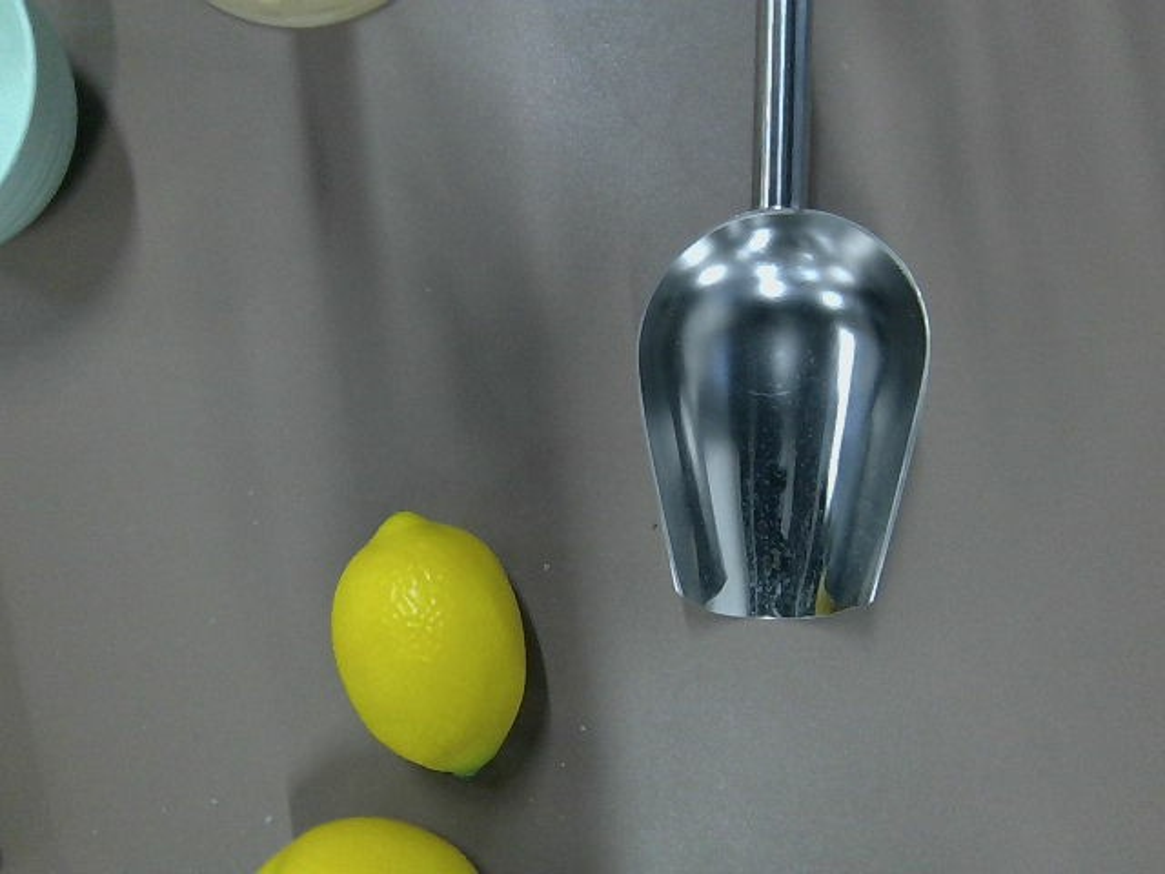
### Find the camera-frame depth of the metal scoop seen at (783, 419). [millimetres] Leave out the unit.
289

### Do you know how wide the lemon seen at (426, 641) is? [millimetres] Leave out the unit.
70

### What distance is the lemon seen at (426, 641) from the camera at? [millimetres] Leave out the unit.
273

